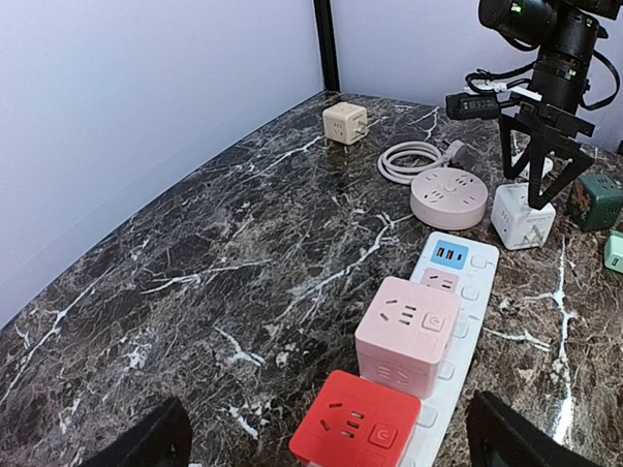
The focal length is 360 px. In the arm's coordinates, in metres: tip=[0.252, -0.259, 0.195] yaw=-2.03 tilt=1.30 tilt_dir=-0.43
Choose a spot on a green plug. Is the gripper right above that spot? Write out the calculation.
Green plug: pixel (621, 252)
Where the gripper would land: below the picture
Offset right in the picture ≈ 0.328 m
Offset up in the picture ≈ 0.185 m
Picture right, in the arm's axes = (cos(yaw), sin(yaw)) = (cos(-2.03), sin(-2.03)) = (-0.443, -0.896)
Picture up, in the arm's axes = (-sin(yaw), cos(yaw)) = (0.896, -0.443)
Move = offset right × picture right + offset up × picture up = 0.328 × (-0.443, -0.896) + 0.185 × (0.896, -0.443) = (0.020, -0.376) m
New position = tip + move = (0.252, -0.259) + (0.020, -0.376) = (0.272, -0.635) m
Distance to move = √(0.020² + (-0.376)²) = 0.377 m
Lined up (within 0.02 m)? 0.377 ≥ 0.02, so no
